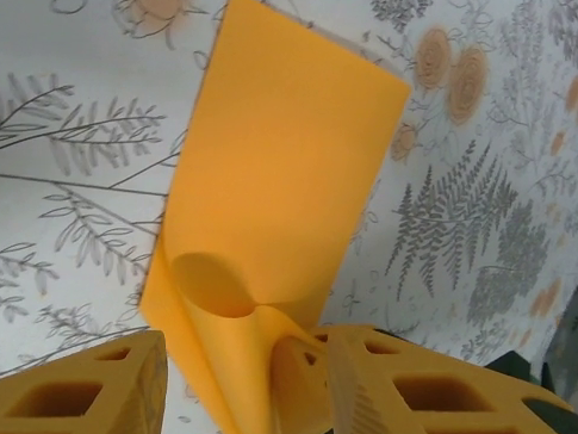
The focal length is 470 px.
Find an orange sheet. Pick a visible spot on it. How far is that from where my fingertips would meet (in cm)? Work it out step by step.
Where the fingertips would meet: pixel (246, 350), depth ~ 9.3 cm
Orange sheet: pixel (296, 116), depth ~ 16.7 cm
Ahead = object depth - fingertip depth = 16.7 - 9.3 = 7.4 cm
Right of the fingertips ~ 1.9 cm
Down from the fingertips ~ -5.6 cm
Straight-line distance = sqrt(ahead**2 + right**2 + down**2) = sqrt(7.4**2 + 1.9**2 + (-5.6)**2) = 9.5 cm
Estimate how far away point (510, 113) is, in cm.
28.6
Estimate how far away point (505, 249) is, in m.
0.35
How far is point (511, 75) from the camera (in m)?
0.27
